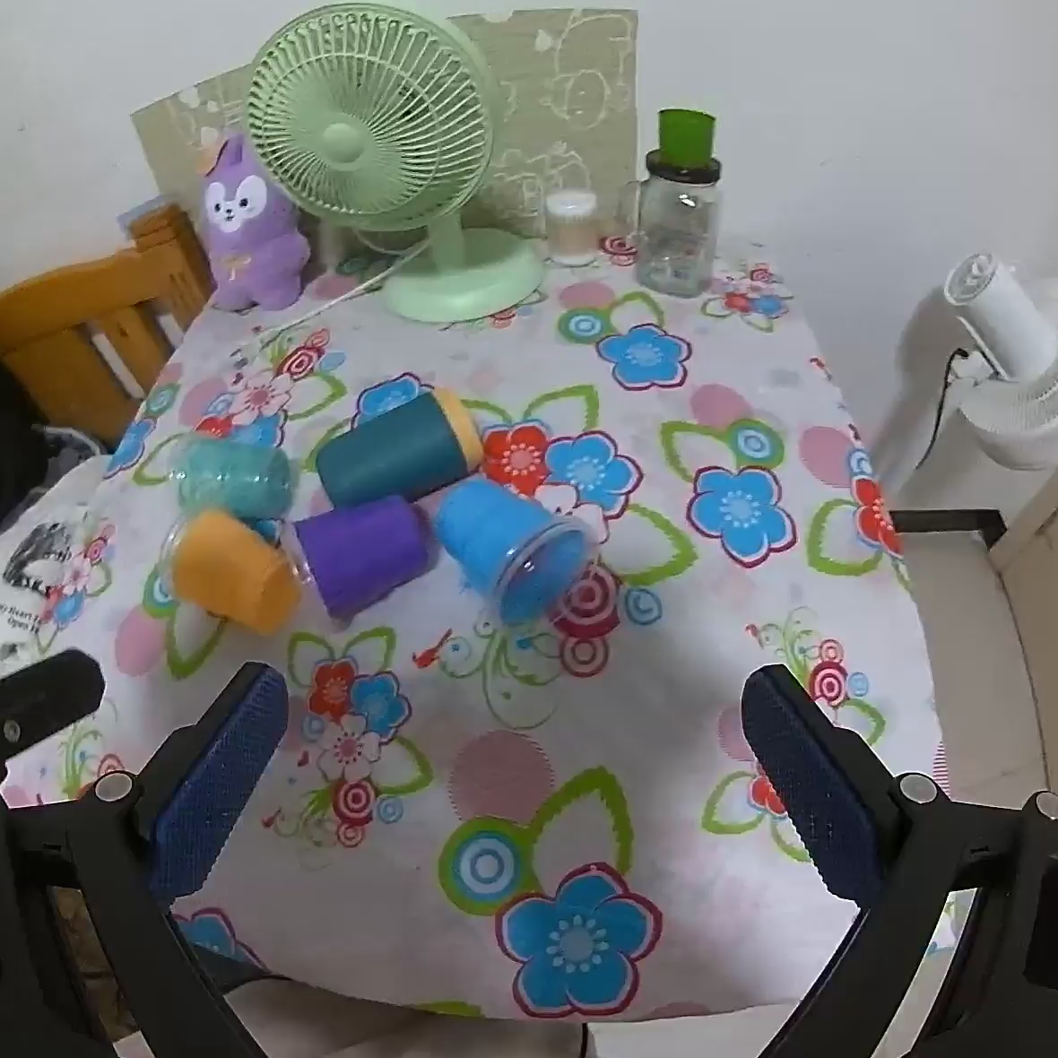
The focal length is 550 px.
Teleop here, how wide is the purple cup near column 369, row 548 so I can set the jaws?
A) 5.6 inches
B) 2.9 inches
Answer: B) 2.9 inches
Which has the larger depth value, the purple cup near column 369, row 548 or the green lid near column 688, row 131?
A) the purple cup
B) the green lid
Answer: B) the green lid
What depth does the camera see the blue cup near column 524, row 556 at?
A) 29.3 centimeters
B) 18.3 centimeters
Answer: A) 29.3 centimeters
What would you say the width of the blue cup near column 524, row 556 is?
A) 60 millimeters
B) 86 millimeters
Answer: A) 60 millimeters
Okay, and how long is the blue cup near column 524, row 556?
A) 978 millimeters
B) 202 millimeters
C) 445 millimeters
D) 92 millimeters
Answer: D) 92 millimeters
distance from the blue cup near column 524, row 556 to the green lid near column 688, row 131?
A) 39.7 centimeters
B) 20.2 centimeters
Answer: A) 39.7 centimeters
